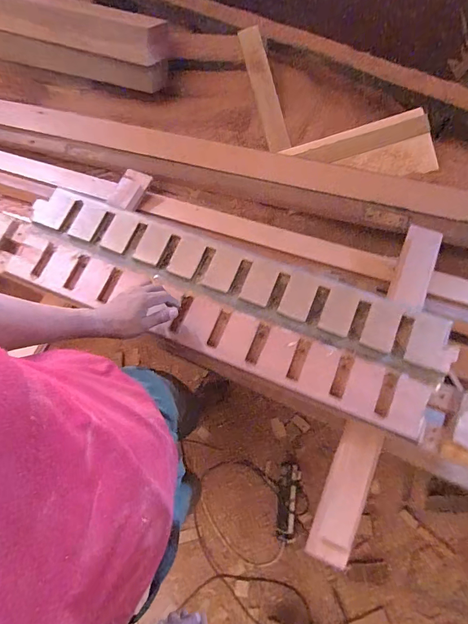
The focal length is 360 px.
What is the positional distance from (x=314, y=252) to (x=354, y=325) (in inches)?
10.80

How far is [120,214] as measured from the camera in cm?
80.5

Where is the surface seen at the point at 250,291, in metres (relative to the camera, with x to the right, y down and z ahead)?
(0.033, -0.042, 0.730)

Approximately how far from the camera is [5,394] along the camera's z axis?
0.708 ft

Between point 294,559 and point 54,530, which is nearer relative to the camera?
point 54,530

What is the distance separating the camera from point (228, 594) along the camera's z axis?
1262 mm

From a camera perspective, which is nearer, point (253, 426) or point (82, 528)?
point (82, 528)

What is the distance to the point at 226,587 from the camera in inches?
50.11

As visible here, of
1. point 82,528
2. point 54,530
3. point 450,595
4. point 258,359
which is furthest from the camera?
point 450,595

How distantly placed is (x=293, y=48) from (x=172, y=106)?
419 mm

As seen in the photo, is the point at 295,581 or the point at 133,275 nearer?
the point at 133,275

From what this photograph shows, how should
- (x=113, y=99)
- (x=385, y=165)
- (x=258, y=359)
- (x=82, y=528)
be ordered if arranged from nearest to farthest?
(x=82, y=528)
(x=258, y=359)
(x=385, y=165)
(x=113, y=99)

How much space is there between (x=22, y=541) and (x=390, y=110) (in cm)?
134.3

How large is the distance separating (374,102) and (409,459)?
1.05 meters

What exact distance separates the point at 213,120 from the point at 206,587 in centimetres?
159.7

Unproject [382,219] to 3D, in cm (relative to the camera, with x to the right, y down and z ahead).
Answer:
(37.4, -23.4, 89.7)

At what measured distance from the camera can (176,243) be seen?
0.77 meters

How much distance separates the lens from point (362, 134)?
98.5 centimetres

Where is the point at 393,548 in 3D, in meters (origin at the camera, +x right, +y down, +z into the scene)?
(0.577, 0.853, 1.281)

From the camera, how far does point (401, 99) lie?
3.551 ft

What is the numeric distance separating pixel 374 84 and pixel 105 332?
1.11m

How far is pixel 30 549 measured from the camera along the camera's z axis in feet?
0.68

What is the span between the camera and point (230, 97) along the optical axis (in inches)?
42.42
